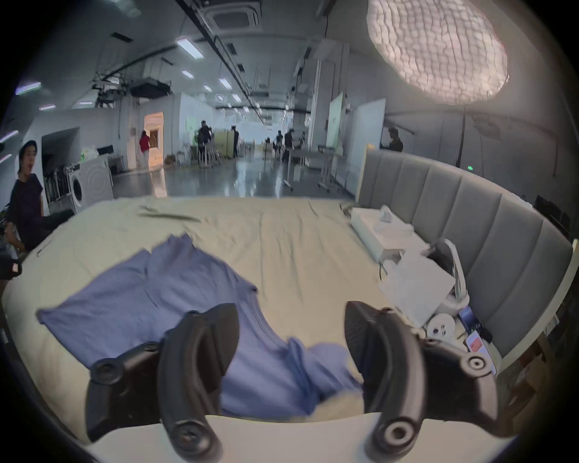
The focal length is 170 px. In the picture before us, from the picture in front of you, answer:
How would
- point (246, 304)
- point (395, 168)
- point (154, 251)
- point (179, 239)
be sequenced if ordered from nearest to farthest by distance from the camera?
point (246, 304) < point (154, 251) < point (179, 239) < point (395, 168)

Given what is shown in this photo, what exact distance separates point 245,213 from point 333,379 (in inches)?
26.24

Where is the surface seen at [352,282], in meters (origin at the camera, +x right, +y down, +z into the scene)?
(0.164, 0.132, 0.416)

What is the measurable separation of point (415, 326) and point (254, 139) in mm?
7026

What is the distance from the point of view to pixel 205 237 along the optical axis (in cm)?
52.8

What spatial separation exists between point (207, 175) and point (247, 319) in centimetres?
435.3

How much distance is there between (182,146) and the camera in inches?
210.94

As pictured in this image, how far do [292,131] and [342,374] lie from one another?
7136mm

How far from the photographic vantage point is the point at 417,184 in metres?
0.552

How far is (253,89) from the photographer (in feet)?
17.775

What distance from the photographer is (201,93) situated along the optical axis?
504.4 centimetres

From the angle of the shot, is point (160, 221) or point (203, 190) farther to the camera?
point (203, 190)

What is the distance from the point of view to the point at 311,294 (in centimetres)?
37.4

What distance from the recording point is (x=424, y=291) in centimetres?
31.3

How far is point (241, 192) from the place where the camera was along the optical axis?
2821 mm

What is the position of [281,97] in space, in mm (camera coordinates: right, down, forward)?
(-321, -5523, 5650)

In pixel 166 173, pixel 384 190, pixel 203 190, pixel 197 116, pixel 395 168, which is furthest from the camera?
pixel 197 116

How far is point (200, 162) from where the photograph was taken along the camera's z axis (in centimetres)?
508.9

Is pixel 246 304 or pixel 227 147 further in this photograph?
pixel 227 147

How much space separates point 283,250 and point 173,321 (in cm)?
35.3

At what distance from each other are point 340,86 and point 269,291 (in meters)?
6.853

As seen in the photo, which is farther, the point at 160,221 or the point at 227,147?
the point at 227,147

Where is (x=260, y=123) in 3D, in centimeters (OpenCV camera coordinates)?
(-117.6, -434.8, 598.3)
